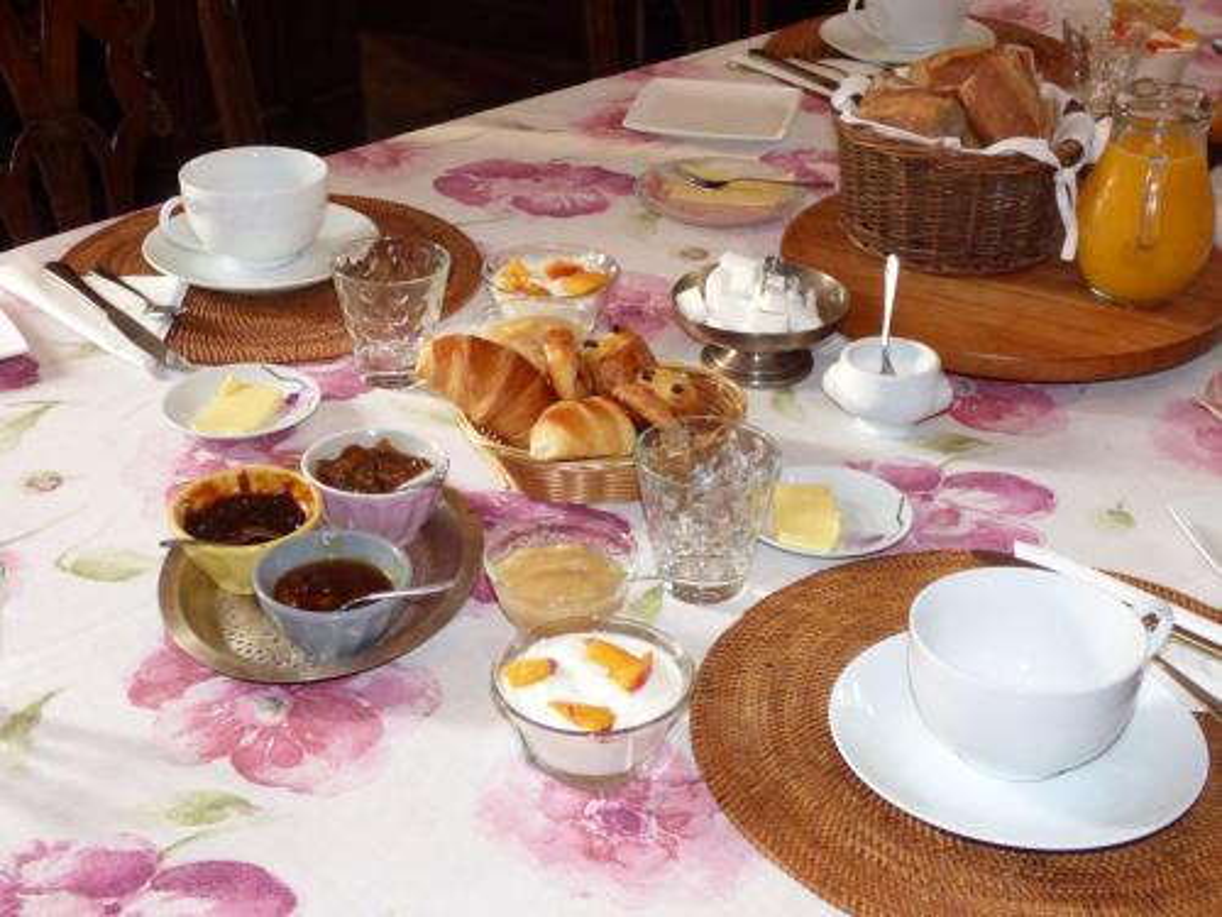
**What is the direct line distance between the white saucer at 1010,805 and the white ceramic cup at 1027,668?**
Somewhere around 0.08m.

**Sanity check: how long is the white saucer at 1010,805 really?**
Around 0.18m long.

**distance from camera to the white ceramic cup at 1027,668?**
About 1.21m.

**Planning a pinch grasp: is the white ceramic cup at 1027,668 narrower than the 0.15m finger gap?**
yes

